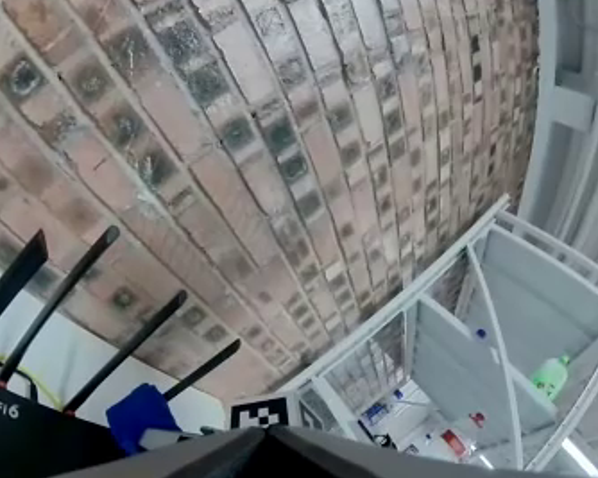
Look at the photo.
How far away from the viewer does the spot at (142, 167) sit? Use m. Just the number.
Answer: 0.344
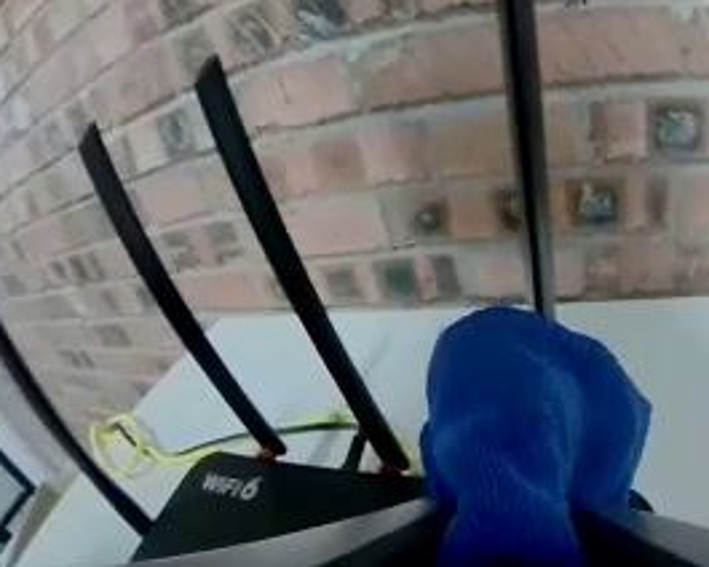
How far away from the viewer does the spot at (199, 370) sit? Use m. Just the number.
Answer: 0.453
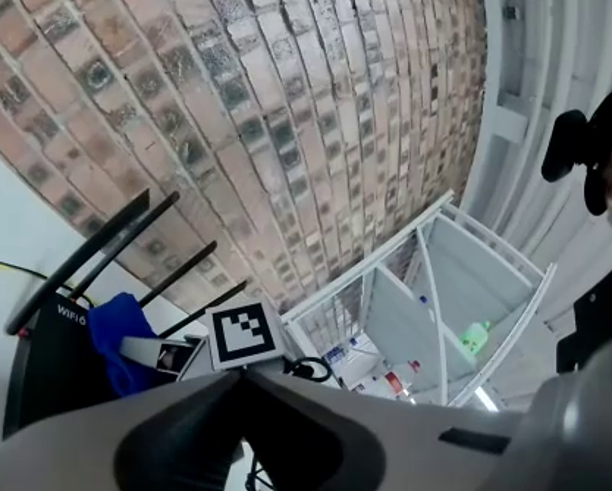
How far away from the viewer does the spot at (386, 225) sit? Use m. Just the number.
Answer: 1.001
